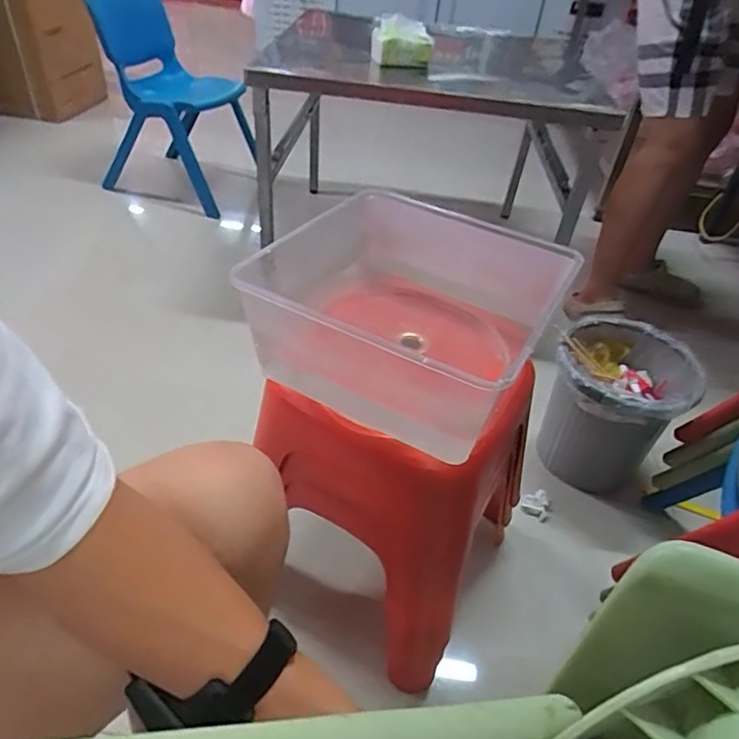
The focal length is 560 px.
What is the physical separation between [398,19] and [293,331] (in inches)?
40.01

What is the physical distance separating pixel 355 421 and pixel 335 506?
0.144 meters

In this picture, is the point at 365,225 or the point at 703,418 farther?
the point at 703,418

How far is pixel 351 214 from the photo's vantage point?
717 mm

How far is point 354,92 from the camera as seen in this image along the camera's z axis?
1.112m

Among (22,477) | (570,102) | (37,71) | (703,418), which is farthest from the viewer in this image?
(37,71)

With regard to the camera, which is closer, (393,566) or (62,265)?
(393,566)

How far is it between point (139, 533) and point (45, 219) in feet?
6.825

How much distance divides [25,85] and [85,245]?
2.859 feet

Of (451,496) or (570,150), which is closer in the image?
(451,496)

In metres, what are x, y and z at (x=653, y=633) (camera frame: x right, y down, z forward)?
(0.178, 0.166, 0.354)

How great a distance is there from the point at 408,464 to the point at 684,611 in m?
0.306

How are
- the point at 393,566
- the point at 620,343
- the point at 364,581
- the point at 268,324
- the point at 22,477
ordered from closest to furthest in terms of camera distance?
1. the point at 22,477
2. the point at 268,324
3. the point at 393,566
4. the point at 364,581
5. the point at 620,343

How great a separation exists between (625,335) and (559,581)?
49.3 centimetres

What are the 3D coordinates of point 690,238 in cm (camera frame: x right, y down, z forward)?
(114.4, -46.8, 200.7)

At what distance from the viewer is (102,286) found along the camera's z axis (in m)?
1.915

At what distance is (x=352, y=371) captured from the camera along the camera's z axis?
0.541 meters

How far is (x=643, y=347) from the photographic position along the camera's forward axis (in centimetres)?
110.4

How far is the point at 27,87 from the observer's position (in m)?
2.278

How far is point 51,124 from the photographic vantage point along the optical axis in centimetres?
233.0

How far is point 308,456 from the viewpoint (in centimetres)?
67.8

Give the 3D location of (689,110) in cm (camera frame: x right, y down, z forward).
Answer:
(75.2, -60.9, 132.2)

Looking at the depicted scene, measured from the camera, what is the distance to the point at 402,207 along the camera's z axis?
0.711 metres
